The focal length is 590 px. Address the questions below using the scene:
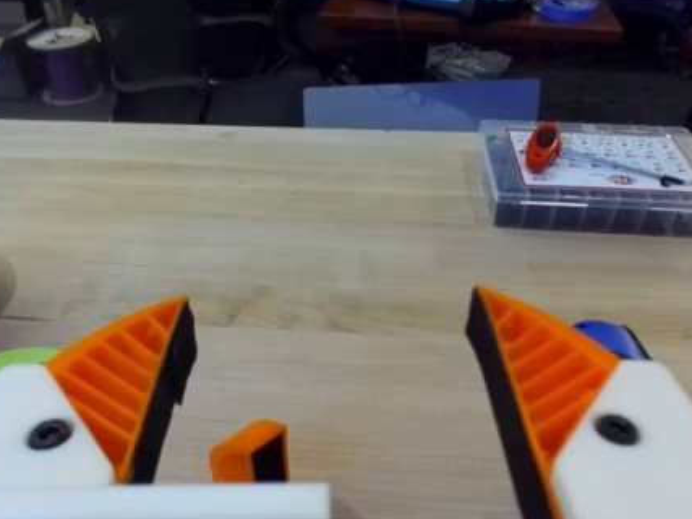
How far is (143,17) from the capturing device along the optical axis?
1.748 m

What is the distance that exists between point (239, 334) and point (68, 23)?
313.6cm

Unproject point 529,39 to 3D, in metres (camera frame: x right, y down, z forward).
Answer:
(0.405, -0.488, 1.332)

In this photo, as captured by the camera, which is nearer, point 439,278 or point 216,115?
point 439,278

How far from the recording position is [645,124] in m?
2.552

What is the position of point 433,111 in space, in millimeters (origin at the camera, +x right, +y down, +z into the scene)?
(224, -384, 1543)

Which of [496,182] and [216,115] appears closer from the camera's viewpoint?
[496,182]

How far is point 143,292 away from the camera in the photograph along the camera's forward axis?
432mm

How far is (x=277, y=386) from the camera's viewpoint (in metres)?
0.364

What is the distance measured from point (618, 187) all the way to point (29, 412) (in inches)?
18.82

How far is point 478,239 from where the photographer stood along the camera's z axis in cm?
49.4

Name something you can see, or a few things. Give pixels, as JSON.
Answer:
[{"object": "blue screwdriver", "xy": [606, 338]}]

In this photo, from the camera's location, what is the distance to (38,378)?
13.0 cm

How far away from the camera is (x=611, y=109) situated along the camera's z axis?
2660 mm

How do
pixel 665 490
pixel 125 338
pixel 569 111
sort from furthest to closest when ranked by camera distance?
pixel 569 111
pixel 125 338
pixel 665 490

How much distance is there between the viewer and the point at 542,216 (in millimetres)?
497

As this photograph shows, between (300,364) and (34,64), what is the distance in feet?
9.876

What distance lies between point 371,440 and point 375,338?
3.18 inches
